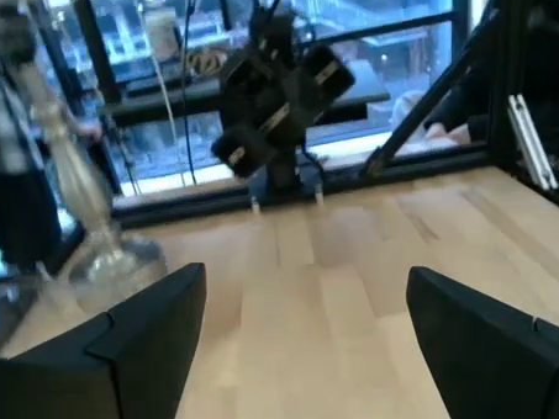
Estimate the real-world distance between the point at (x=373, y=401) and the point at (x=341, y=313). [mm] 110
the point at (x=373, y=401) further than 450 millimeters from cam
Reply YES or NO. NO
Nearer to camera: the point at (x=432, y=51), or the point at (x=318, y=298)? point at (x=318, y=298)
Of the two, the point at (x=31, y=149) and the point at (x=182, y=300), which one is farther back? point at (x=31, y=149)
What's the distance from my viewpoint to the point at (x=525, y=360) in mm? 65
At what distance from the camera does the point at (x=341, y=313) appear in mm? 422
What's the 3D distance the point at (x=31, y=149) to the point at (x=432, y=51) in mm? 3018
